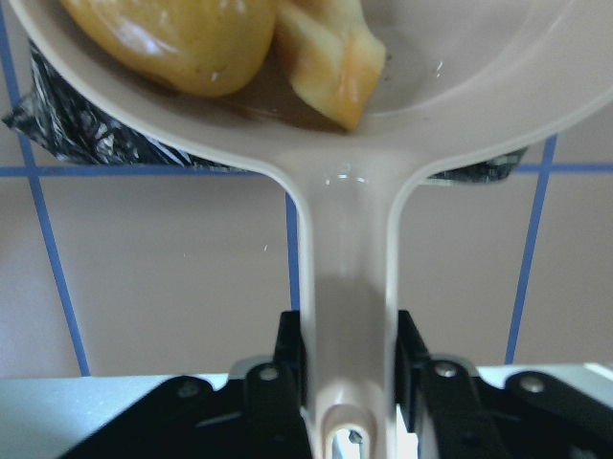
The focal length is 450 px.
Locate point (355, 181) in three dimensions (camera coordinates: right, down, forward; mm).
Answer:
(13, -15, 138)

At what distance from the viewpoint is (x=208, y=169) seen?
1.354 feet

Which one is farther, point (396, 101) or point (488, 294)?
point (488, 294)

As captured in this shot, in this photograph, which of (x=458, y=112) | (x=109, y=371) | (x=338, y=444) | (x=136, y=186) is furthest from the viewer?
(x=109, y=371)

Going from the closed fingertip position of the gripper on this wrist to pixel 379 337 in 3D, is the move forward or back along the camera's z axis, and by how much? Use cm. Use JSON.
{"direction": "back", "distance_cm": 2.4}

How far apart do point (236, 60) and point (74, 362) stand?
452mm

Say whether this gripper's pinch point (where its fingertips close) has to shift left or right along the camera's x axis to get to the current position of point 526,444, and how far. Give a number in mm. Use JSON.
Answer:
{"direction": "right", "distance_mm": 36}

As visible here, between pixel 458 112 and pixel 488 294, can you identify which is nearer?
pixel 458 112

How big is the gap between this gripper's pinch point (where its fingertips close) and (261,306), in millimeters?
320

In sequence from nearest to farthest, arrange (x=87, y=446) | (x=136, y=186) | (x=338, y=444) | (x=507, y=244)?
(x=87, y=446) → (x=338, y=444) → (x=136, y=186) → (x=507, y=244)

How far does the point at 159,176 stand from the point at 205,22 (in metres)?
0.28

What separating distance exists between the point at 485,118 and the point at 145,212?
345 millimetres

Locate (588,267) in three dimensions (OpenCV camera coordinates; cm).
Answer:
(28.3, 4.0, 46.1)

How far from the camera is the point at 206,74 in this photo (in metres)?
0.17

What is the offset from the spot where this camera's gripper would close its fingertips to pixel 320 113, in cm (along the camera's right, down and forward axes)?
(-0.9, -8.7, 2.9)

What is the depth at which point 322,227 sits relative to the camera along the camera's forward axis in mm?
136

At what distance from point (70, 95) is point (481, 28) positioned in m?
0.26

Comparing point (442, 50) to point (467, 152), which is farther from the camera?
point (442, 50)

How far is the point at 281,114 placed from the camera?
19.1cm

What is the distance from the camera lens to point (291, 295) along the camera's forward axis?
1.524 feet

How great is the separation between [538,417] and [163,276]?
410mm

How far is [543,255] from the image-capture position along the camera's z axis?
45.5cm

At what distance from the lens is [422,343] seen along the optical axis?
131 mm

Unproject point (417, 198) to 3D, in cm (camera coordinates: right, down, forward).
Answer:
(9.9, -2.9, 42.9)

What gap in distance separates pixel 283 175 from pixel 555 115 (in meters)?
0.09

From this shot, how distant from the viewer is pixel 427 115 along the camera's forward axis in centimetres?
18.8

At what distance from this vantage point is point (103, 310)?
0.47 m
